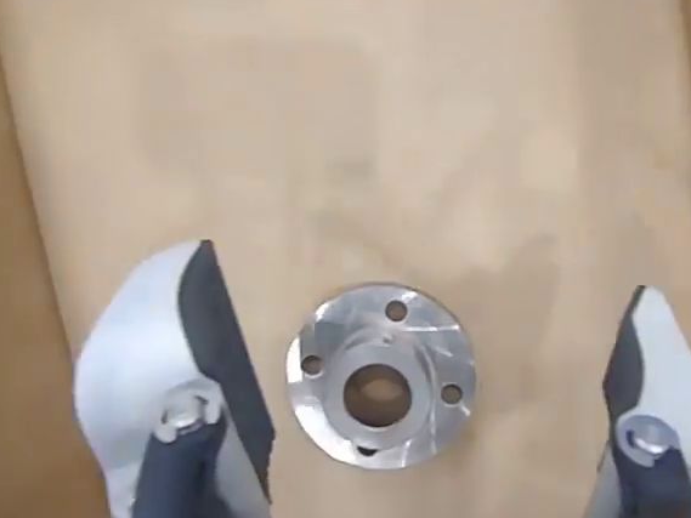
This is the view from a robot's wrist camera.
What depth would a depth sensor at the camera report for the round silver flange, in inches? -> roughly 6.9in
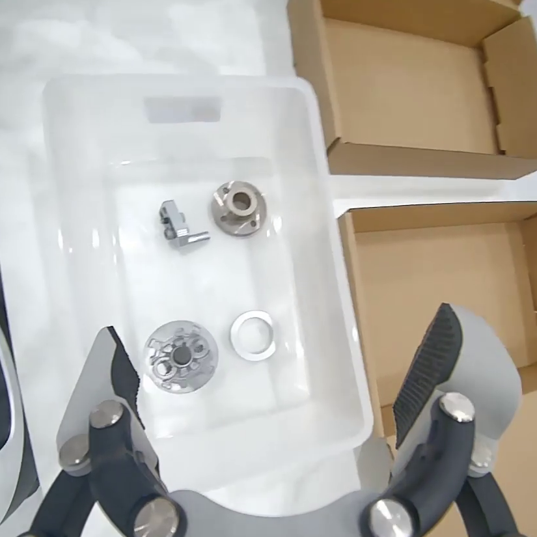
What depth would a depth sensor at the camera report for the flanged hub, in inches? -> roughly 11.9in
